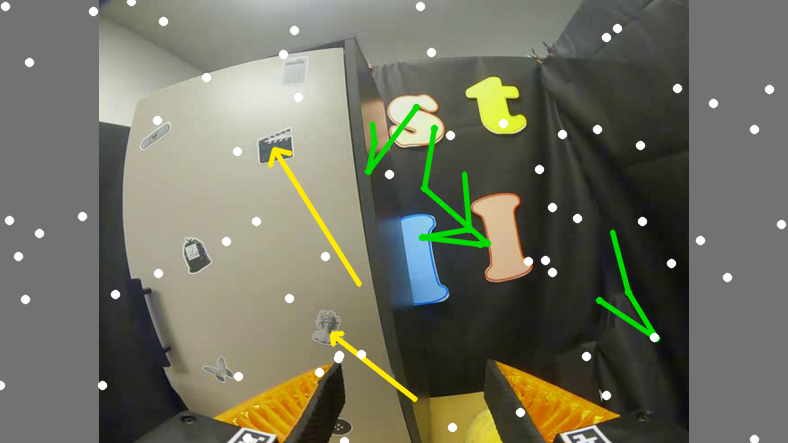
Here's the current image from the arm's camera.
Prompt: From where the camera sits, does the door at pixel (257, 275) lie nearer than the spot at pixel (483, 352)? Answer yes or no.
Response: Yes

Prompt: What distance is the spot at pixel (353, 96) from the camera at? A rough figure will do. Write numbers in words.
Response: Twenty-eight centimetres

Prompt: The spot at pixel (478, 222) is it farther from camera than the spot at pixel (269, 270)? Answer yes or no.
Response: Yes

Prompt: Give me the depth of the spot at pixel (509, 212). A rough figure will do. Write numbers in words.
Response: Sixty-two centimetres

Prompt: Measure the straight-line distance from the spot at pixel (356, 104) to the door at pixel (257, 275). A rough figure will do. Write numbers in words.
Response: Twenty-four centimetres

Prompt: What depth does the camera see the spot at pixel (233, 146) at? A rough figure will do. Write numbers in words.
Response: Thirty centimetres

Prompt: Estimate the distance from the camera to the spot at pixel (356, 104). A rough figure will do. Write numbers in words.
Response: Twenty-eight centimetres

